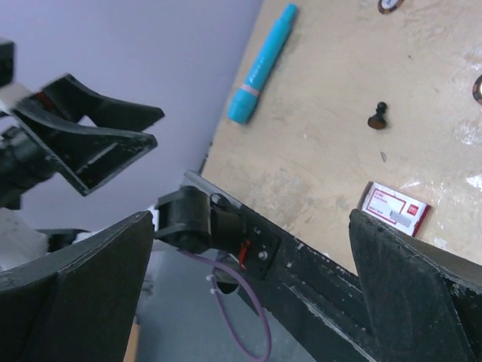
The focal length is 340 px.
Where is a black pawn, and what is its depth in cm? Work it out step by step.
Pixel: (376, 120)
Opposite edges: (376, 129), (377, 103)
Span in the image = sqrt((377 - 376)^2 + (129 - 103)^2) = 26 px
Physical span: about 3.3 cm
Distance from the camera = focal length * physical span / span in the image = 340 * 3.3 / 26 = 43.2 cm
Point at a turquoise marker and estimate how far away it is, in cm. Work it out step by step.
Pixel: (244, 101)
Opposite edges: (235, 121), (289, 4)
Span in the image = sqrt((289 - 235)^2 + (121 - 4)^2) = 129 px
Physical span: about 23.1 cm
Distance from the camera = focal length * physical span / span in the image = 340 * 23.1 / 129 = 60.9 cm
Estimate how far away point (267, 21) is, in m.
0.71
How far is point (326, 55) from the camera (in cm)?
53.3
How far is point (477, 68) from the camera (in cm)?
34.3
